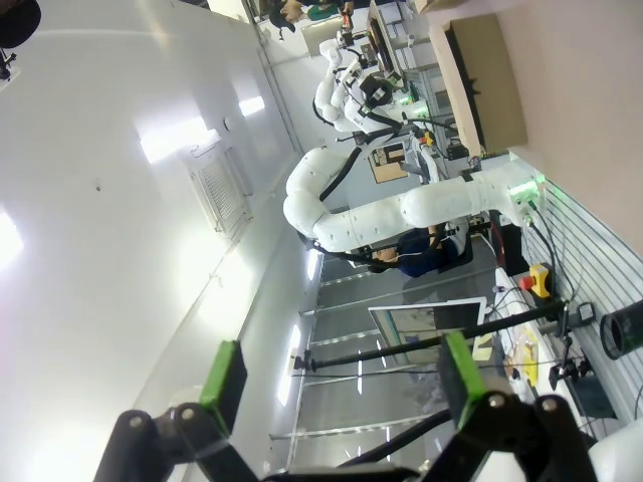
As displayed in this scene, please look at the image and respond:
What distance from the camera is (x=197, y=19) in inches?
134.31

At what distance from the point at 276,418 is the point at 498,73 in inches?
118.57

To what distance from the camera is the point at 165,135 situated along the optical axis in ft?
8.154

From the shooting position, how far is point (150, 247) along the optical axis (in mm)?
2070

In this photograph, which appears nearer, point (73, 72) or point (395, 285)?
point (73, 72)

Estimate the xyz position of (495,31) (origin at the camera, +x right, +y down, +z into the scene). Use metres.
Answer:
(0.303, -0.376, 0.497)

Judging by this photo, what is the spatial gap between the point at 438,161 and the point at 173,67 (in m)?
2.400

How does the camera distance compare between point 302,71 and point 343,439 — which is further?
point 302,71

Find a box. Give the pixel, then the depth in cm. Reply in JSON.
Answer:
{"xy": [482, 80], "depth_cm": 54.6}

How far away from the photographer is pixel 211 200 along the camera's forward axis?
113.99 inches

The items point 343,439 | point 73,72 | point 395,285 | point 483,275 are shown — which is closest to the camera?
point 73,72

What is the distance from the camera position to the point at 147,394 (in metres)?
1.692

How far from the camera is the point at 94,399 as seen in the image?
1.369 metres

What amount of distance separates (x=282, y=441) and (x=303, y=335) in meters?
1.295

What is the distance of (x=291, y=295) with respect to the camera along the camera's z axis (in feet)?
12.752

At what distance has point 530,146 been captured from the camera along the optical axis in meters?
0.541

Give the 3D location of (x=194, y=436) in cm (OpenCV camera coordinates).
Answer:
(-3.8, 5.7, 9.4)

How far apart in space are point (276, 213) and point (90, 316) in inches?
111.72
